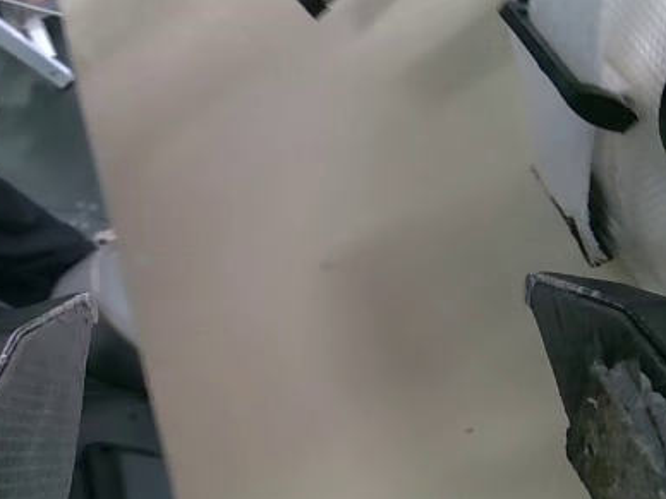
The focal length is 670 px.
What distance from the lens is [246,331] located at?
0.608ft

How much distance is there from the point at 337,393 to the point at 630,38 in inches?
4.01

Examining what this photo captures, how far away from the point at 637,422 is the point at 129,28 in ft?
0.78

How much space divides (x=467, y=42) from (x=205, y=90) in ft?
0.29

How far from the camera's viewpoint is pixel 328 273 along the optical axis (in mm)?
183

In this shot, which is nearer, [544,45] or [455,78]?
[544,45]

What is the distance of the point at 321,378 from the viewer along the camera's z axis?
0.562 ft

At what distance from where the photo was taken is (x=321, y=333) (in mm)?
176

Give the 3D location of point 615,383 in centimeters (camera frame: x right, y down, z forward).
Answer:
(3.3, 1.6, 8.1)

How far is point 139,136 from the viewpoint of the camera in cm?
23.2

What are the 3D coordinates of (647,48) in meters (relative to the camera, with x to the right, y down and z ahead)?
(0.047, -0.030, 0.105)

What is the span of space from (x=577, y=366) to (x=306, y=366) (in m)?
0.09

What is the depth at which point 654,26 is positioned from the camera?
10.5 centimetres

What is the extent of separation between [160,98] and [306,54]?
0.187ft

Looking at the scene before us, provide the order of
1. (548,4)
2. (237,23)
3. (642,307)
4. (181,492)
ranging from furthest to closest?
(237,23) > (181,492) > (548,4) > (642,307)

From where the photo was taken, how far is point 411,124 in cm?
18.9

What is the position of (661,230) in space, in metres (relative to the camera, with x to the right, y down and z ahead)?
(0.053, -0.003, 0.114)

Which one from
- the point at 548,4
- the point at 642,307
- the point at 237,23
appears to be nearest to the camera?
the point at 642,307

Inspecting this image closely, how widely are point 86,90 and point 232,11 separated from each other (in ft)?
0.22

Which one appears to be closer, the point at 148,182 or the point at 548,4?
the point at 548,4

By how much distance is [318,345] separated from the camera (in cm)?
17.6

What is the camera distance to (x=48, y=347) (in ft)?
0.28

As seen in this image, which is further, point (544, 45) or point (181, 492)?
point (181, 492)
